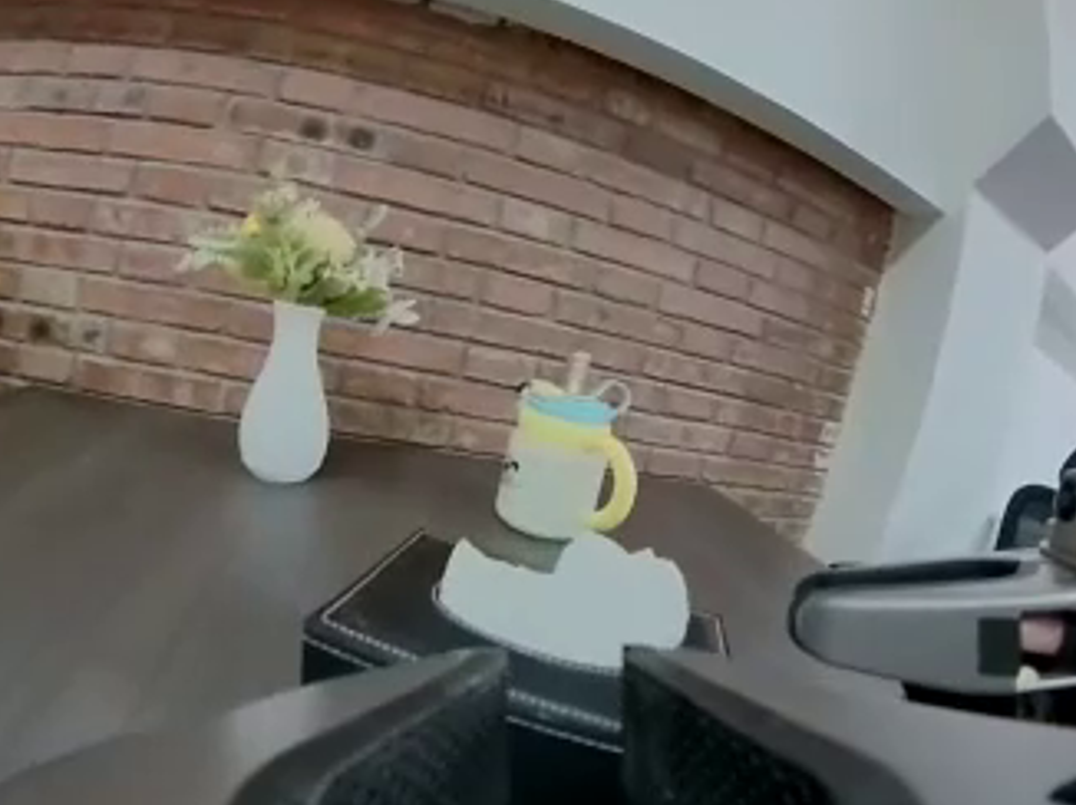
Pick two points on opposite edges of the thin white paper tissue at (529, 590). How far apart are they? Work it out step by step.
Actual size ≈ 12.7 cm
Endpoints: (444, 576), (685, 616)
Size in pixels = √((685 − 444)² + (616 − 576)²) = 244 px
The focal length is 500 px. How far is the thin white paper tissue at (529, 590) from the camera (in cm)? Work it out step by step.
Distance from the camera = focal length × actual size / size in pixels = 500 × 12.7 / 244 = 26.0 cm
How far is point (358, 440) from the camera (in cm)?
73.4
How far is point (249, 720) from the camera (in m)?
0.062
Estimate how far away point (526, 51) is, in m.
0.678
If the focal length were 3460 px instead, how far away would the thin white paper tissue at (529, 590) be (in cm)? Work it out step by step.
Distance from the camera = focal length × actual size / size in pixels = 3460 × 12.7 / 244 = 180.1 cm
